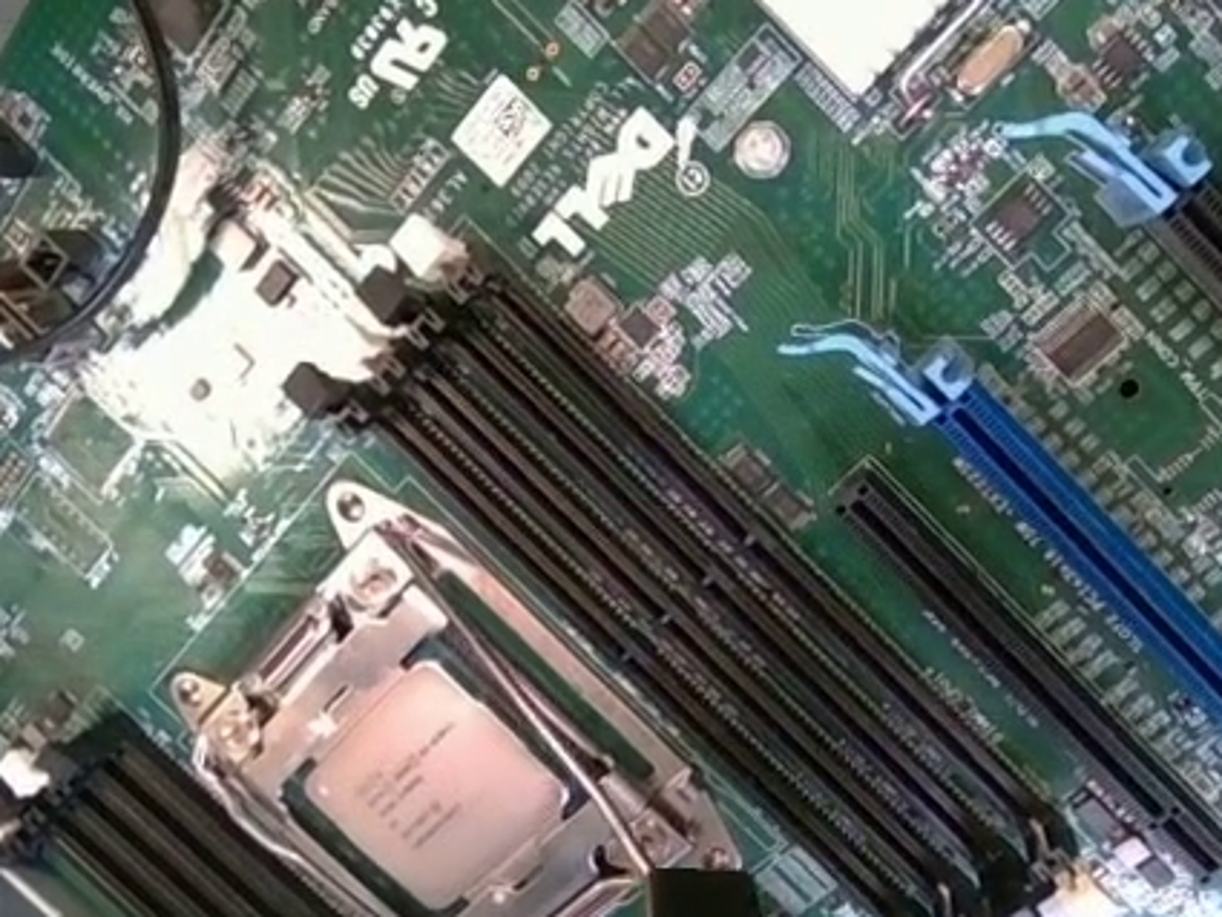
- Camera-to-cpu range?
1) 84.3 cm 2) 21.3 cm 3) 167.5 cm 4) 42.4 cm
- 2
- Confirm or deny: the cpu is wider than 7 cm.
1) No 2) Yes
- 1
- What is the Euclidean distance between the cpu seen at (432, 789) and the metal-framed socket seen at (280, 737)?
1) 3.2 cm 2) 12.1 cm 3) 7.8 cm 4) 5.0 cm
- 1
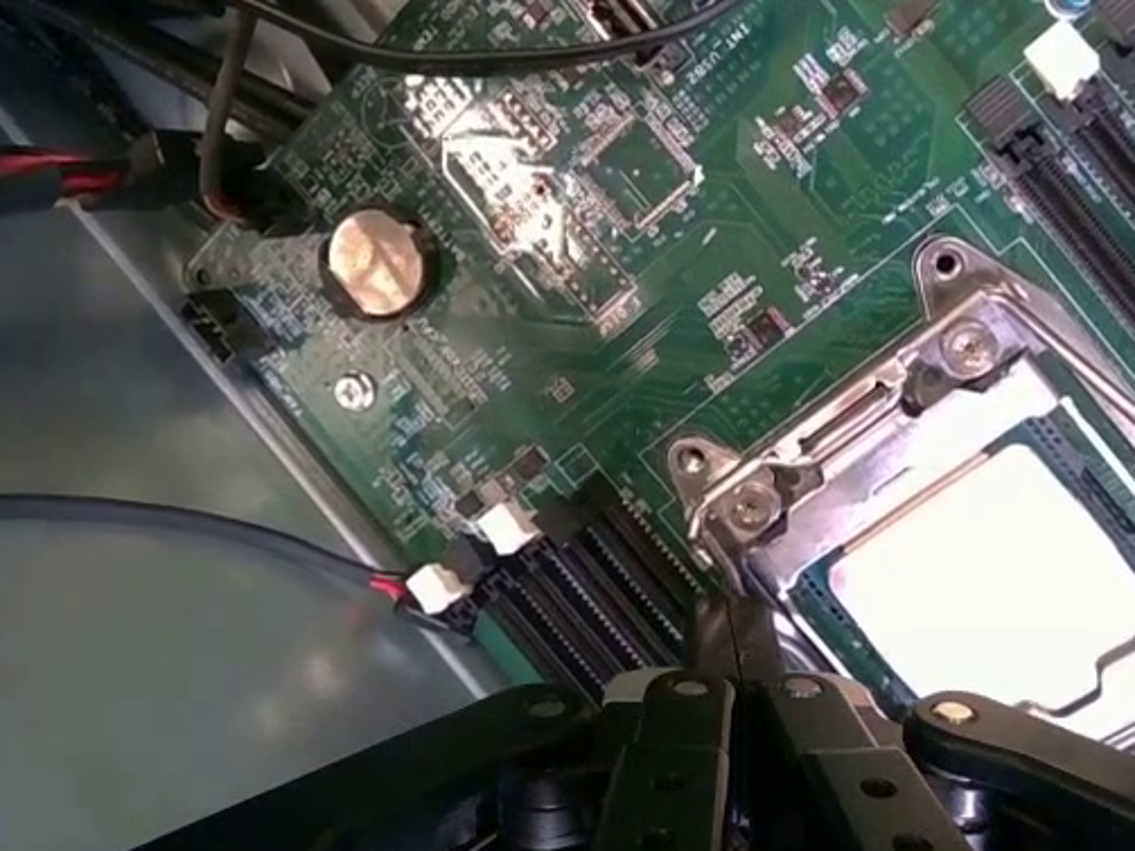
- Camera-to-socket range?
1) 14.5 cm 2) 28.9 cm
- 1
- Confirm or deny: the round coin battery is wider than 1 cm.
1) No 2) Yes
- 2
- What is the Euclidean distance between the round coin battery seen at (377, 260) and the cpu seen at (998, 565)?
1) 23.6 cm 2) 12.3 cm
- 2
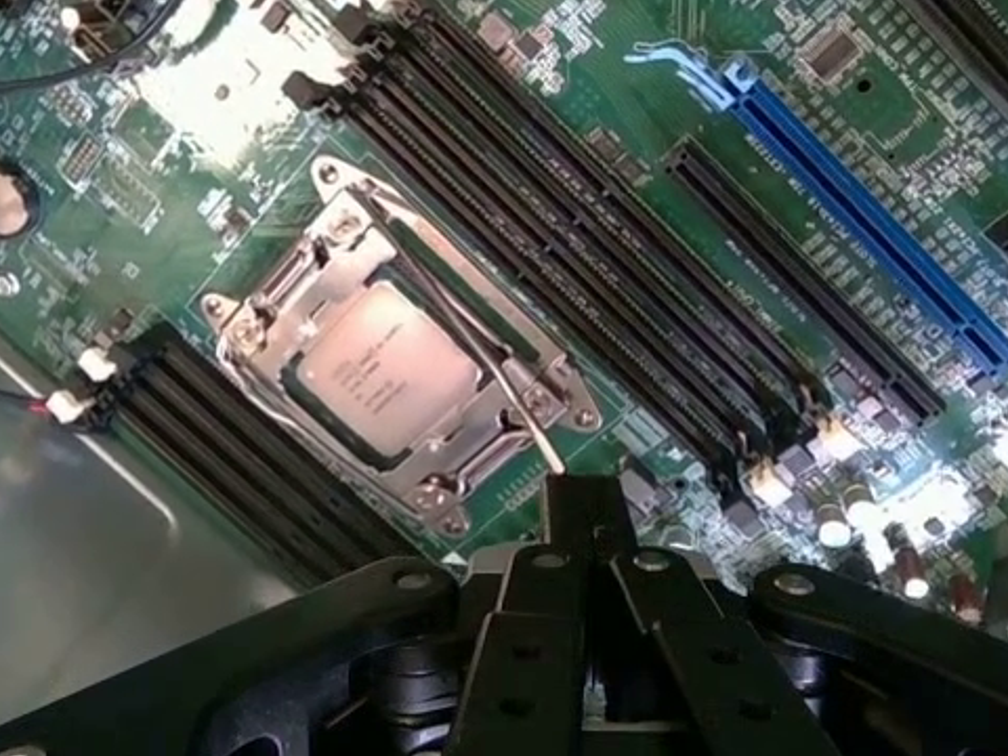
- Camera-to-green motherboard range?
1) 13.2 cm 2) 41.1 cm 3) 28.2 cm 4) 19.3 cm
- 4
- What is the Euclidean distance between the cpu seen at (379, 368) and the metal-framed socket seen at (269, 316)?
1) 3.5 cm 2) 7.5 cm
- 1
